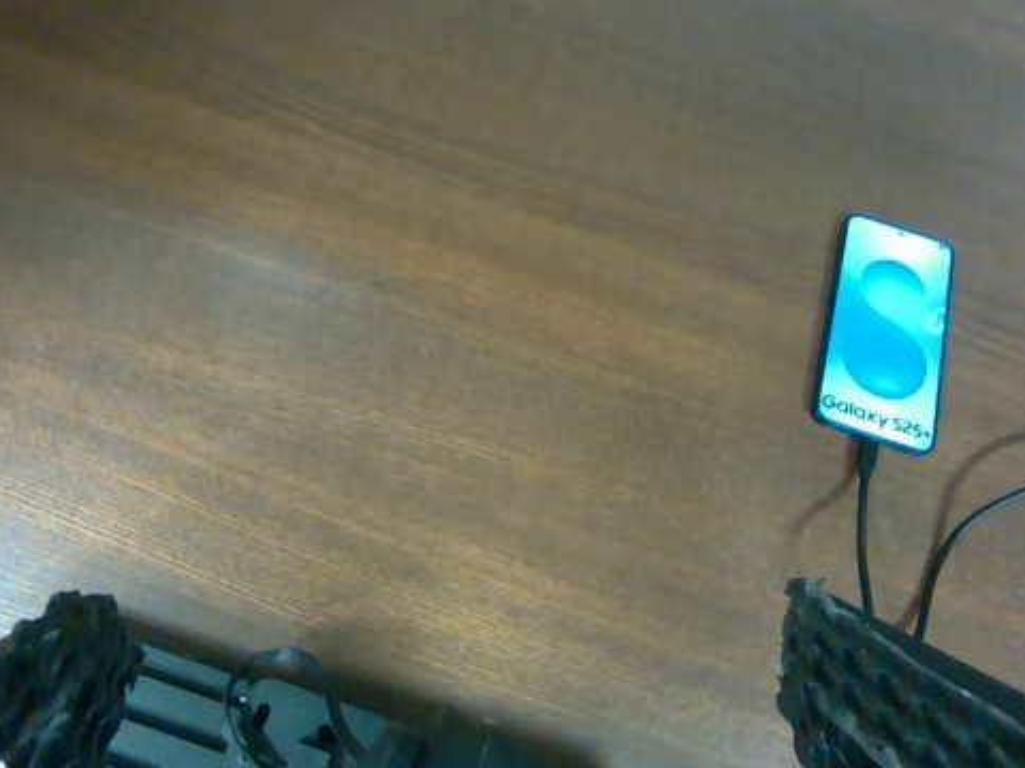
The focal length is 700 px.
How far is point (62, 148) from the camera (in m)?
0.437
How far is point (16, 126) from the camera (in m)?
0.439
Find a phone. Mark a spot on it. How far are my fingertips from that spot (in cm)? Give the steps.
Where the fingertips would meet: pixel (453, 630), depth ≈ 9.5 cm
Phone: pixel (878, 376), depth ≈ 43.1 cm
Forward = object depth - fingertip depth = 43.1 - 9.5 = 33.6 cm
Right of the fingertips ≈ 26.3 cm
Down from the fingertips ≈ -3.9 cm
Total distance = sqrt(forward^2 + right^2 + down^2) = sqrt(33.6^2 + 26.3^2 + (-3.9)^2) = 42.8 cm
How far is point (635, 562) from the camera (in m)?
0.387
